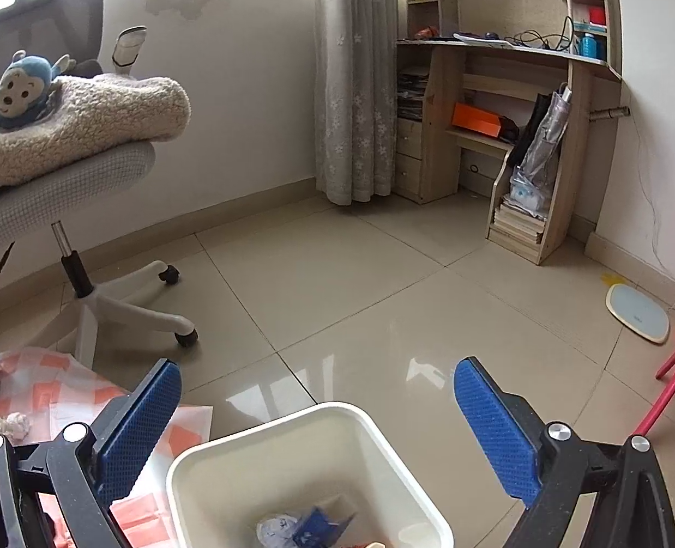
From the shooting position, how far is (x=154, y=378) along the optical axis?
0.09 m

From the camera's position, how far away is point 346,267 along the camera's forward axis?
1.04m

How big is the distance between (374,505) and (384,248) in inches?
34.21

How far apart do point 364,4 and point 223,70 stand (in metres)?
0.58

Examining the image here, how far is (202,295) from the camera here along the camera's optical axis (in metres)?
0.94

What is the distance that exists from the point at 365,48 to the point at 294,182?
65.8cm

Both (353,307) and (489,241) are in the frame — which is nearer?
(353,307)

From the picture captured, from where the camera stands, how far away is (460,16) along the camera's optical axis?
1182 mm

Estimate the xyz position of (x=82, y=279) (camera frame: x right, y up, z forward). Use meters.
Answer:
(-0.620, -0.015, 0.648)

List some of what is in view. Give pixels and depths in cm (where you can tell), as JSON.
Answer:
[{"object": "grey patterned curtain", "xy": [351, 76], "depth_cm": 105.1}, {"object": "folded fleece blanket", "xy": [64, 142], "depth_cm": 35.2}, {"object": "glossy beige tiled floor", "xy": [374, 294], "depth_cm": 93.3}, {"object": "blue toy monkey", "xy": [13, 91]}, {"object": "grey office chair", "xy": [46, 185], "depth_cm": 35.4}]

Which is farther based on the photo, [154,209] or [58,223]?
[154,209]

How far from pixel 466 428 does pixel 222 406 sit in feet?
1.63

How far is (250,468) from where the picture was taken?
0.33m

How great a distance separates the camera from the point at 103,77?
0.42m

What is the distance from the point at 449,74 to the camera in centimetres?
117.9

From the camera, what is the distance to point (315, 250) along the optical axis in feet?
3.71

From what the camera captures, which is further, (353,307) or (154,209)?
(154,209)

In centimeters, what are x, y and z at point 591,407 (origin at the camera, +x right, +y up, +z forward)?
(58.1, -30.2, 55.7)
